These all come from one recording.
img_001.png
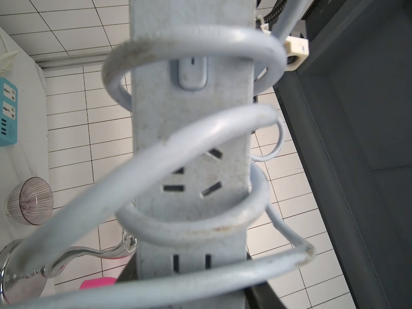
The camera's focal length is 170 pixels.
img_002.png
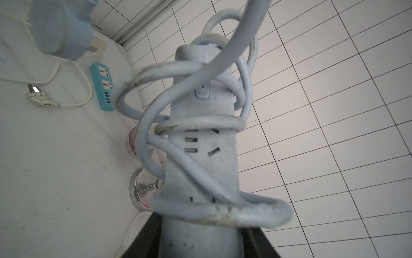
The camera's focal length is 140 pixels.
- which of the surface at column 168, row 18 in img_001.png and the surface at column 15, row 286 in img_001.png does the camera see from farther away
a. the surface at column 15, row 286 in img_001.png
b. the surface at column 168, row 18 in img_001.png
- a. the surface at column 15, row 286 in img_001.png
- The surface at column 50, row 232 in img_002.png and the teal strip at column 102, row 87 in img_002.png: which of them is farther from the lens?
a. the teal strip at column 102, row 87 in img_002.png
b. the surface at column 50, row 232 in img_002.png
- a. the teal strip at column 102, row 87 in img_002.png
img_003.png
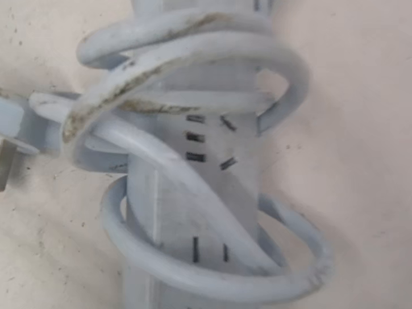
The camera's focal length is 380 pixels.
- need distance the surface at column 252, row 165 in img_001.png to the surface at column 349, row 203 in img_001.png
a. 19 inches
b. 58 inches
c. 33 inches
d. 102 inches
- d. 102 inches
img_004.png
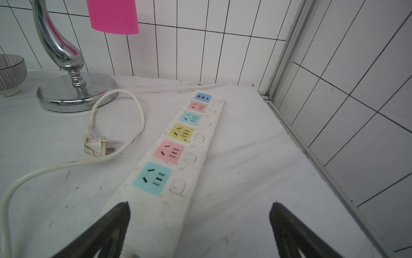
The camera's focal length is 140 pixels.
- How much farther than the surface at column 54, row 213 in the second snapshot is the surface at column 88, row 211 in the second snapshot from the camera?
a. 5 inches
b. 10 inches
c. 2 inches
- c. 2 inches
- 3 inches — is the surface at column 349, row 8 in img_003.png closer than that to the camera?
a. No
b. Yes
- a. No
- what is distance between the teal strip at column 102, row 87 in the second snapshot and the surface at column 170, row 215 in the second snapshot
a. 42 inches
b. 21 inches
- b. 21 inches
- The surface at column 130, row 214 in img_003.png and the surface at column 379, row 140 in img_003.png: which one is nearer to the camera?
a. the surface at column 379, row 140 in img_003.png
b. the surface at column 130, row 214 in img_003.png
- b. the surface at column 130, row 214 in img_003.png
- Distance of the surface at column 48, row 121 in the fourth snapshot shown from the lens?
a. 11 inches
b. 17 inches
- a. 11 inches
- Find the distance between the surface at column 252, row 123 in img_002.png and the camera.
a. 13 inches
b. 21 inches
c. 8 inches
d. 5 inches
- b. 21 inches
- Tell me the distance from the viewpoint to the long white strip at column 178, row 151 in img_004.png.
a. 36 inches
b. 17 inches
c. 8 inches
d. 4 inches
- c. 8 inches
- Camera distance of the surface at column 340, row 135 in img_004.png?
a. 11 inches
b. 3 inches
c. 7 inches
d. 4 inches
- a. 11 inches
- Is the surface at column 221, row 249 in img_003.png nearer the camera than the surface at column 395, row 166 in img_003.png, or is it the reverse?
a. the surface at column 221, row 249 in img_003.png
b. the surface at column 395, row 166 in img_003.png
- a. the surface at column 221, row 249 in img_003.png
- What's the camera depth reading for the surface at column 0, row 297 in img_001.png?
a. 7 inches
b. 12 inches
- b. 12 inches
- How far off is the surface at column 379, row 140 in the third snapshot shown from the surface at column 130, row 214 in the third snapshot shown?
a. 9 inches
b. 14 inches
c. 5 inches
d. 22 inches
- c. 5 inches
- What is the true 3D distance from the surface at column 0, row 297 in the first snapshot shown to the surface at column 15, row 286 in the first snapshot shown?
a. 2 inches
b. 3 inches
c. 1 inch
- c. 1 inch
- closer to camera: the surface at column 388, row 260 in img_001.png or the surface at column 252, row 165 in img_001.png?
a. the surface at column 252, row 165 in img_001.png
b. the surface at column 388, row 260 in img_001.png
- a. the surface at column 252, row 165 in img_001.png
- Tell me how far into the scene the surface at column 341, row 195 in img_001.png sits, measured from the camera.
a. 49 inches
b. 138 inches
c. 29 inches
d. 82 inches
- d. 82 inches
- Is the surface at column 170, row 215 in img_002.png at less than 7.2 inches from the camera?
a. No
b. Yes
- b. Yes
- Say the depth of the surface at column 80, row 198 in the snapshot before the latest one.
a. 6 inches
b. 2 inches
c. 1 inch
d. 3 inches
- a. 6 inches
